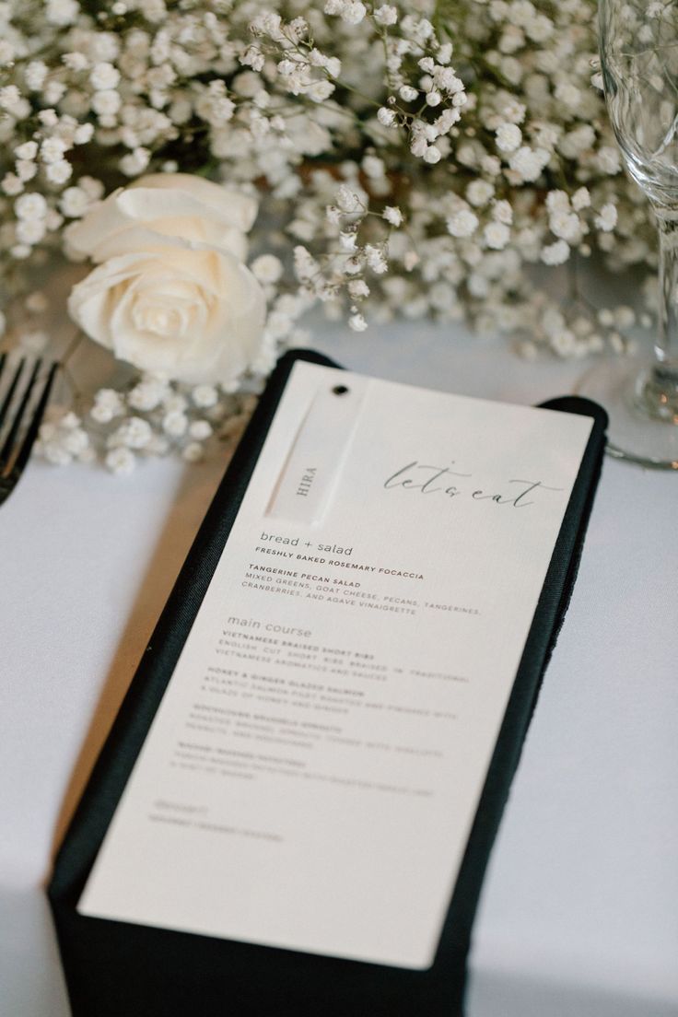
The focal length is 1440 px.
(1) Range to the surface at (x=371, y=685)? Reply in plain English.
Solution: The scene depth at the surface at (x=371, y=685) is 16.2 in.
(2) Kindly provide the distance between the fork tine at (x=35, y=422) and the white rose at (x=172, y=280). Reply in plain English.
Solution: The direct distance between the fork tine at (x=35, y=422) and the white rose at (x=172, y=280) works out to 2.9 in.
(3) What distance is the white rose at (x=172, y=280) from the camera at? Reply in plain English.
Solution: The distance from the camera to the white rose at (x=172, y=280) is 18.5 in.
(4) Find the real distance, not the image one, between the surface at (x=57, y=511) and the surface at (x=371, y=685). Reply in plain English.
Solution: From the surface at (x=57, y=511) to the surface at (x=371, y=685) it is 5.2 in.
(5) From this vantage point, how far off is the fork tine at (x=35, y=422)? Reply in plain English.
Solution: Looking through the camera, the fork tine at (x=35, y=422) is about 19.6 in away.
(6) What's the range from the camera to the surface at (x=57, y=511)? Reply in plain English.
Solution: Measured from the camera, the surface at (x=57, y=511) is 18.7 in away.
